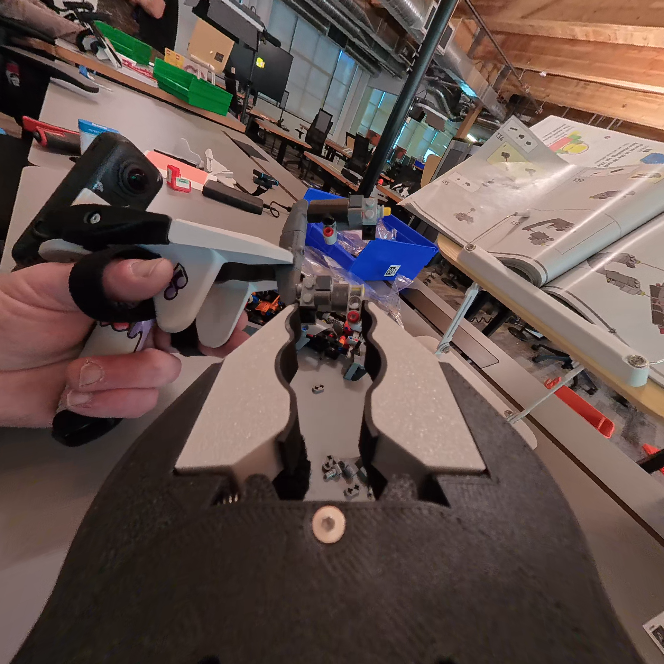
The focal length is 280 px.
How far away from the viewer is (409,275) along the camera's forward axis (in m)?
0.705

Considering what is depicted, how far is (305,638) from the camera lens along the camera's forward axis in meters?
0.038

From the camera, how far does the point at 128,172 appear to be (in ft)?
0.664

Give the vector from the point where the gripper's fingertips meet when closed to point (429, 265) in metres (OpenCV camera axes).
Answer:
(1.322, -0.890, 3.632)

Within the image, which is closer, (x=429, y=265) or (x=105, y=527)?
(x=105, y=527)

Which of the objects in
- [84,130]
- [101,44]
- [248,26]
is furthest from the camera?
[248,26]

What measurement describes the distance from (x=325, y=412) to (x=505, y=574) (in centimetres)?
25.0

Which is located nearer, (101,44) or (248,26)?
(101,44)

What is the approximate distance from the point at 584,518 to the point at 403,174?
8.794ft

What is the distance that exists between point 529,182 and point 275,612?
0.506 metres

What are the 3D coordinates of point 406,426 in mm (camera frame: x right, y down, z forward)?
(19, 24, 72)

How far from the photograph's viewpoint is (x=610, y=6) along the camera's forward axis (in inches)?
125.28

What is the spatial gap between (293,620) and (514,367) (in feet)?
2.168

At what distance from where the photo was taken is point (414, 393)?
0.267ft

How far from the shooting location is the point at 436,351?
1.515 ft

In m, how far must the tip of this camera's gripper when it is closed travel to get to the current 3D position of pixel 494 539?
0.119

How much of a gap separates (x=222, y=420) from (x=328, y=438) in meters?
0.210

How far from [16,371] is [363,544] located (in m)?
0.201

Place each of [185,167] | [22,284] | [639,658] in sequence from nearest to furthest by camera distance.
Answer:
[639,658]
[22,284]
[185,167]

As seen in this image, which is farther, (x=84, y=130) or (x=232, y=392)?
(x=84, y=130)

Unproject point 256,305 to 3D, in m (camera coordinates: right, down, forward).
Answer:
(-0.097, -0.034, 0.356)

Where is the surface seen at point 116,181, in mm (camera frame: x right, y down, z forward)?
(-153, -107, 199)

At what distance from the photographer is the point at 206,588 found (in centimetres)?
4.2

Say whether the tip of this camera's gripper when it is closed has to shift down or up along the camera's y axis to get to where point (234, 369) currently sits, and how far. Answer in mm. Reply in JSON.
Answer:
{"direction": "down", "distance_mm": 27}

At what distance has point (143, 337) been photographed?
6.88 inches

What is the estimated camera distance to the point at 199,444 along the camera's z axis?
67 mm

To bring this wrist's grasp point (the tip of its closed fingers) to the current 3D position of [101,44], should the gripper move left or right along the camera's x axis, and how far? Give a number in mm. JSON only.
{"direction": "left", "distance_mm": 969}
